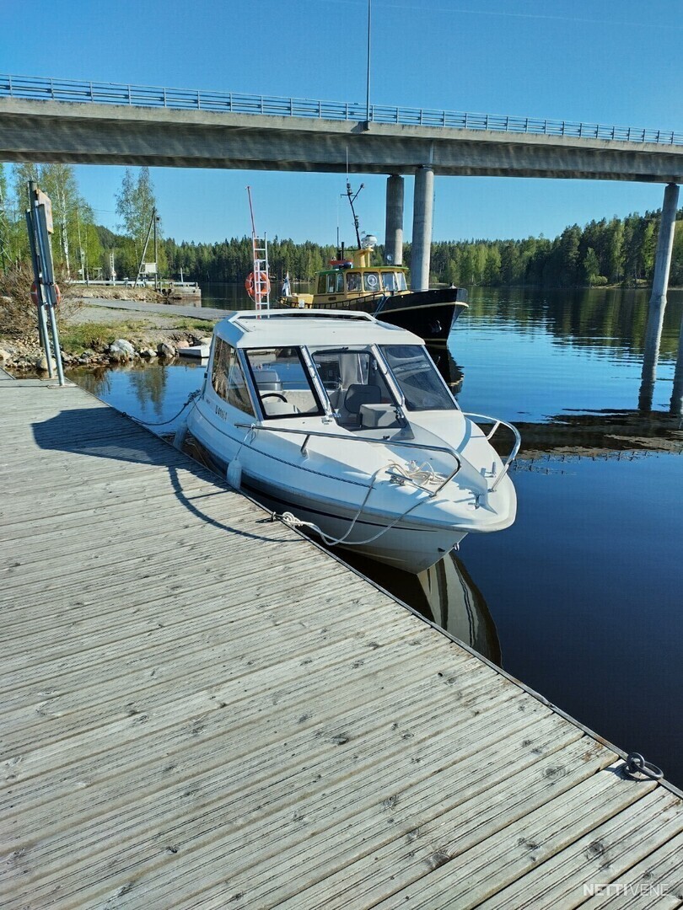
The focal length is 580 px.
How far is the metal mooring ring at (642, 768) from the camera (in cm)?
274.2
